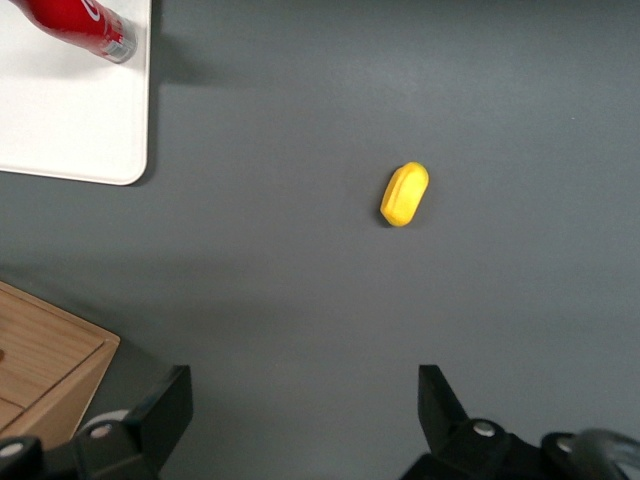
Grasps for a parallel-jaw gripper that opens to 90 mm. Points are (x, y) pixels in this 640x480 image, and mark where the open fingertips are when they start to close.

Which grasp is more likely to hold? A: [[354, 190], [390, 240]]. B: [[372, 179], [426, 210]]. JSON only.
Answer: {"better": "B", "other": "slips"}

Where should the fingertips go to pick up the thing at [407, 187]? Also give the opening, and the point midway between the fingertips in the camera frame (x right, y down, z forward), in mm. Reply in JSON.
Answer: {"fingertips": [[374, 193], [427, 194]], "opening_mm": 70, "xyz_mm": [99, -60, 498]}

